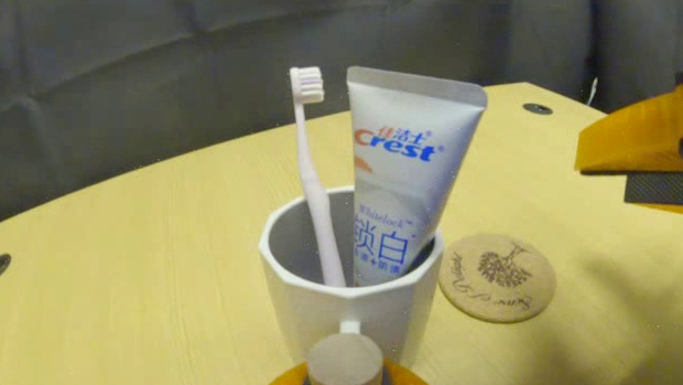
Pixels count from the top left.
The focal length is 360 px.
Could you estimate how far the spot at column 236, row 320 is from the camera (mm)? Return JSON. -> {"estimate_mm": 248}
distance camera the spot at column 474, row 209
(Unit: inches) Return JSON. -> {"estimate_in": 13.6}
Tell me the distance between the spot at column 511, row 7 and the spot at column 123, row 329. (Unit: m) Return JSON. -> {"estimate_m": 1.006}
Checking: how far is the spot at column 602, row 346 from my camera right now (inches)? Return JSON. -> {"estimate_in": 7.4}
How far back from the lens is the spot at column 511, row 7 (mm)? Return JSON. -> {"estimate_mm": 691}
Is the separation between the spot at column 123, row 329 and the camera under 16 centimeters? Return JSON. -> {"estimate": false}
